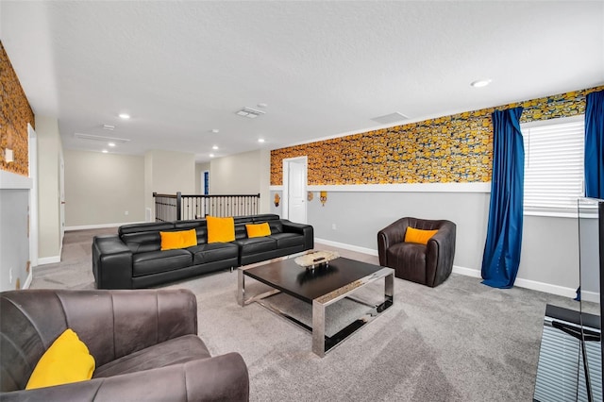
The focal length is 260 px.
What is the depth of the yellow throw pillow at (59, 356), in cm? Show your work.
Opposite edges: (33, 369), (95, 369)
Physical span ≈ 24.2 cm
Apparent span = 95 - 33 = 62 px
Depth = focal length * physical span / apparent span = 260 * 24.2 / 62 = 101.5 cm
